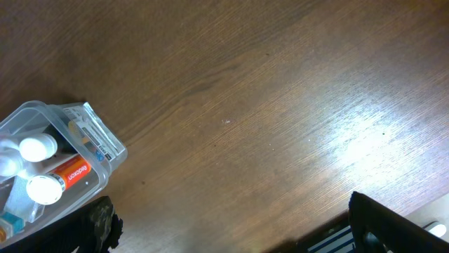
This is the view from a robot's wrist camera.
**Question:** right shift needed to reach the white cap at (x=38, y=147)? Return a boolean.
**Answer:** false

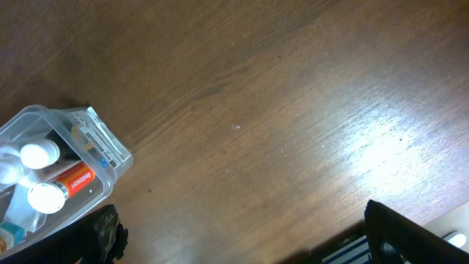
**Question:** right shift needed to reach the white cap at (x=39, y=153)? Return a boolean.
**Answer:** false

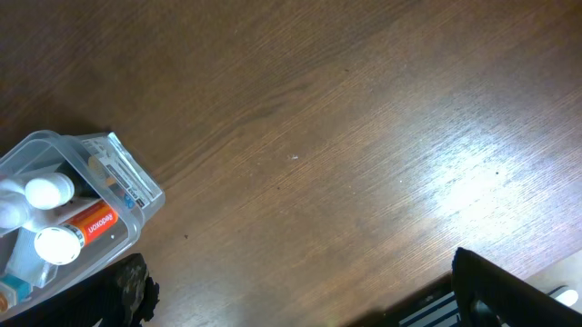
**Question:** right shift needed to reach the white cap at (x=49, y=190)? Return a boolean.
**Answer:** false

